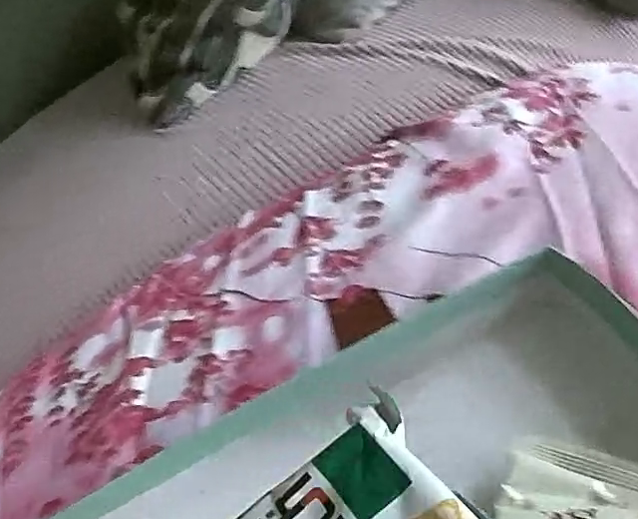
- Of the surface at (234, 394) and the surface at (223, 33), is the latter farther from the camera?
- yes
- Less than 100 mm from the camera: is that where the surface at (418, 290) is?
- no
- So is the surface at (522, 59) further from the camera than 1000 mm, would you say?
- no
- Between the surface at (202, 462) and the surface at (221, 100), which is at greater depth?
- the surface at (221, 100)
